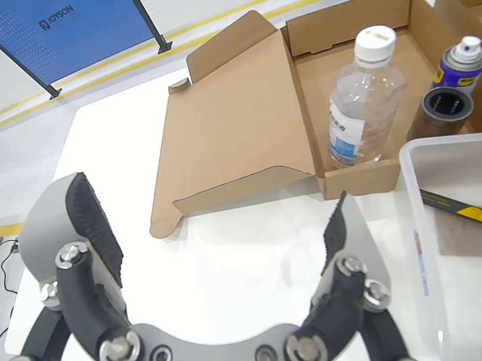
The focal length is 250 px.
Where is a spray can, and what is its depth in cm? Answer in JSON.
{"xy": [463, 63], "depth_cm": 25.0}
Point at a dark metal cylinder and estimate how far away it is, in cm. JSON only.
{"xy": [445, 108], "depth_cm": 27.3}
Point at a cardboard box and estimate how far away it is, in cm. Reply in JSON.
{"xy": [247, 127], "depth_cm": 38.2}
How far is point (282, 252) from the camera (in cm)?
32.4
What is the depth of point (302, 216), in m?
0.34
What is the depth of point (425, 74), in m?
0.36
